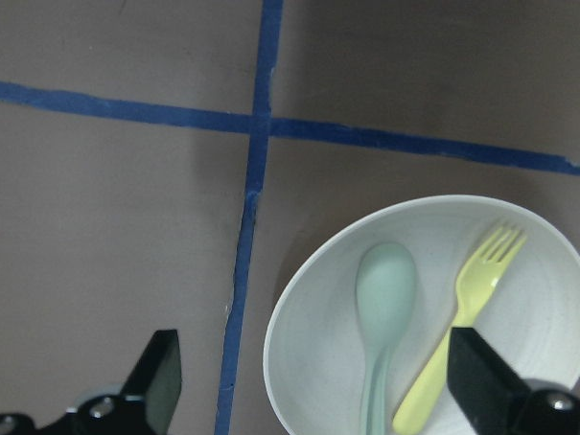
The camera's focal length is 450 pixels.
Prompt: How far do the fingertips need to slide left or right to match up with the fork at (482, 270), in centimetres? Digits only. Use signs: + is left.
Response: -10.4

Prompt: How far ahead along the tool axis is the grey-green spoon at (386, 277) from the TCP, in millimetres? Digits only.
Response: 96

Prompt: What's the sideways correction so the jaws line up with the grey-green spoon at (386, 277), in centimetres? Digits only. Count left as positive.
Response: -4.6

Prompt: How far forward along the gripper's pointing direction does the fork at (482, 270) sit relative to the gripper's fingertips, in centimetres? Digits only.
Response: 10.7

